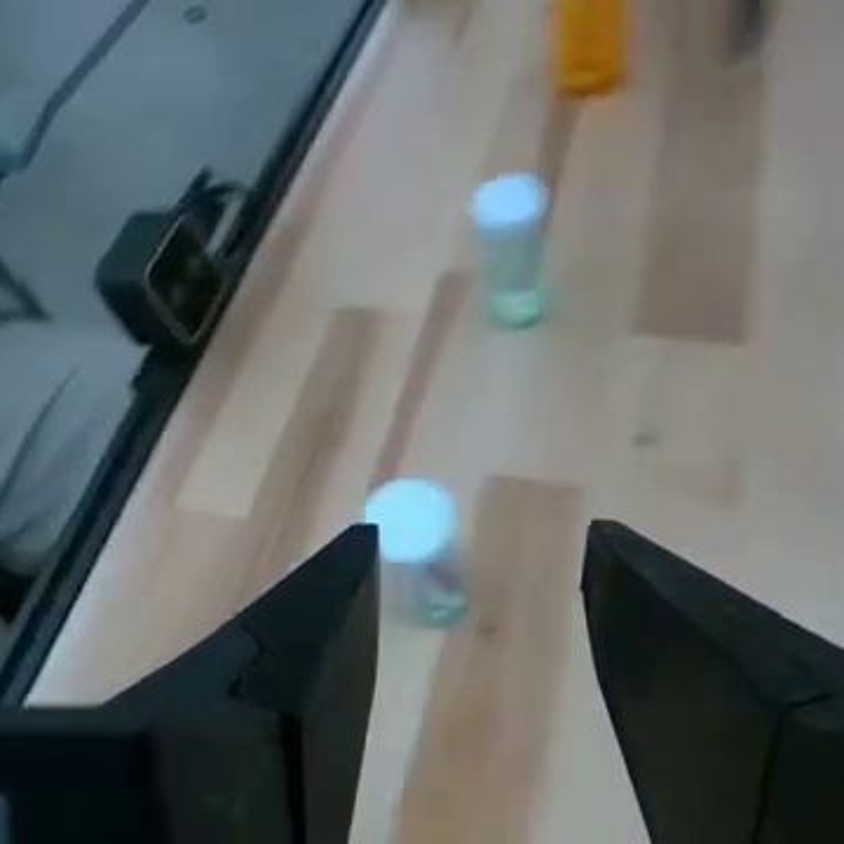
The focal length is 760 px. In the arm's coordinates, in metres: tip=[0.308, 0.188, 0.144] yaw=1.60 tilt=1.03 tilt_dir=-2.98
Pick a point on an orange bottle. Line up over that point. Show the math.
Orange bottle: at (577, 50)
Spot straight below the gripper: (553, 789)
Offset right in the picture ≈ 0.053 m
Offset up in the picture ≈ 0.337 m
Picture right, in the arm's axes = (cos(yaw), sin(yaw)) = (cos(1.60), sin(1.60)) = (-0.029, 1.000)
Picture up, in the arm's axes = (-sin(yaw), cos(yaw)) = (-1.000, -0.029)
Move = offset right × picture right + offset up × picture up = 0.053 × (-0.029, 1.000) + 0.337 × (-1.000, -0.029) = (-0.339, 0.043) m
New position = tip + move = (0.308, 0.188) + (-0.339, 0.043) = (-0.031, 0.231) m
Distance to move = √((-0.339)² + 0.043²) = 0.342 m
Lined up to begin with (within 0.02 m)? 0.342 ≥ 0.02, so no
